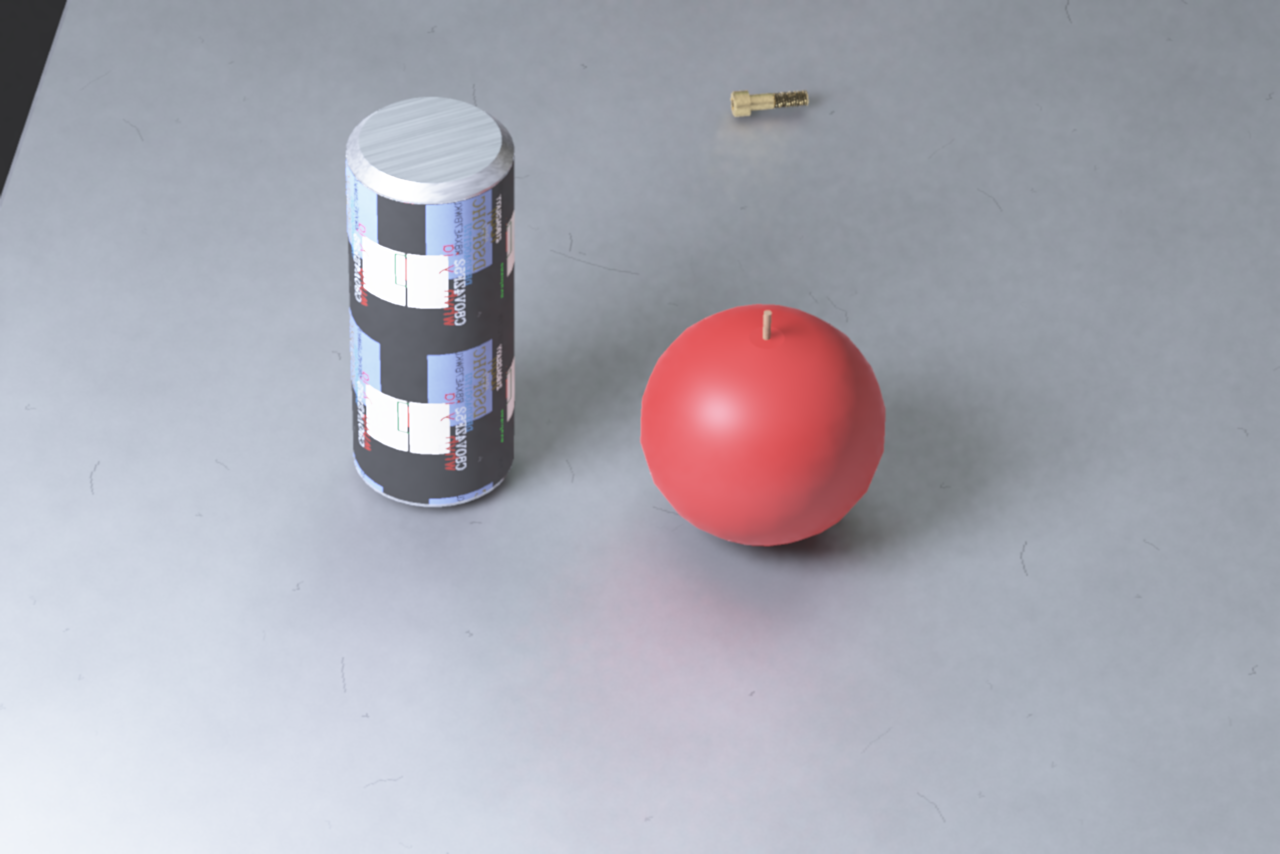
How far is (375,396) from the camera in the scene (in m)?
1.647

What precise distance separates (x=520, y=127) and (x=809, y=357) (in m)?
0.244

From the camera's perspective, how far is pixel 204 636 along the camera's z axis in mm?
1625

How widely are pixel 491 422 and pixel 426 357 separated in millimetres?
41

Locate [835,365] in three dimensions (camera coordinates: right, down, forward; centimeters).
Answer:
(6.2, -2.0, 162.7)

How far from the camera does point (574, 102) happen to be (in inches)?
72.59

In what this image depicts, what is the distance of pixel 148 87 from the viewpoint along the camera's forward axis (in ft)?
6.057

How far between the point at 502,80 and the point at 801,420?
0.941 ft

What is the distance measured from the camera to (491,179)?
159.4 cm

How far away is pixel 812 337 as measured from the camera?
1632mm

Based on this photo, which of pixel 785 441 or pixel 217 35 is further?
pixel 217 35

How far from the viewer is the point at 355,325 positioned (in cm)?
163.9

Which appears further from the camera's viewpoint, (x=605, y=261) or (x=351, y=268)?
(x=605, y=261)

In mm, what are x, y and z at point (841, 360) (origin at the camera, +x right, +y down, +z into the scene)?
(64, -21, 1630)

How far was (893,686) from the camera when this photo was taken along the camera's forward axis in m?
1.613

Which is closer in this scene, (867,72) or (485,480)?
(485,480)

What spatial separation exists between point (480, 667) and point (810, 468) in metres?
0.122
